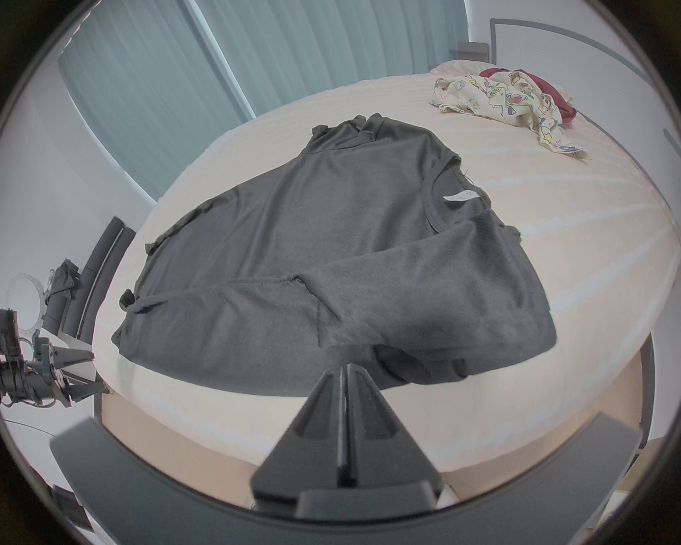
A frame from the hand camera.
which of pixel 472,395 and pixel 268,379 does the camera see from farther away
Pixel 268,379

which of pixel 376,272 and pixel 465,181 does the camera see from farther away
Pixel 465,181

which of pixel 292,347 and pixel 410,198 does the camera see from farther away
Pixel 410,198

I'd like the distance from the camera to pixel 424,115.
Approx. 29.9 centimetres

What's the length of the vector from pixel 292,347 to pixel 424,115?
Approx. 48.2 centimetres

